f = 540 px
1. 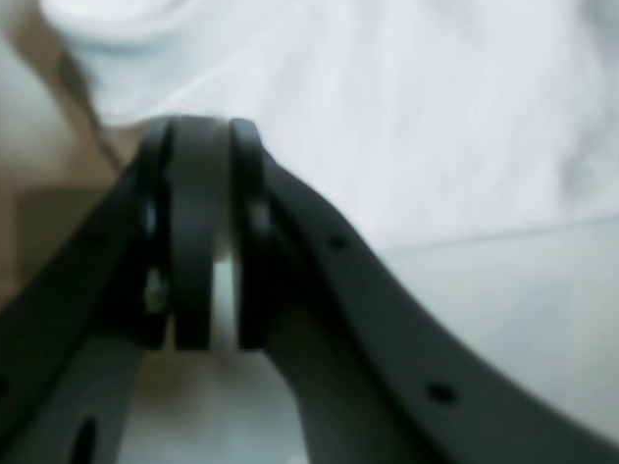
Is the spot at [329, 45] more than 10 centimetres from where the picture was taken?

yes

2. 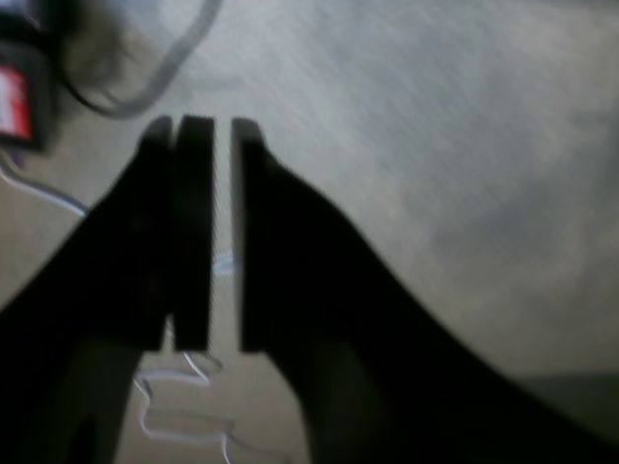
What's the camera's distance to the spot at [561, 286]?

about 101.5 centimetres

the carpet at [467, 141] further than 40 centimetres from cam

yes

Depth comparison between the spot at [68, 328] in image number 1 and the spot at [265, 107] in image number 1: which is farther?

the spot at [265, 107] in image number 1

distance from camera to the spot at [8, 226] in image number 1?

about 13.7 centimetres

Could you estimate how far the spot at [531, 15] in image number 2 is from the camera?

about 65.2 centimetres

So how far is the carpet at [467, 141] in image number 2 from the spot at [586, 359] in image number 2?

about 66.0 centimetres

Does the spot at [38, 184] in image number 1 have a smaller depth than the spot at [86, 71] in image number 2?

yes

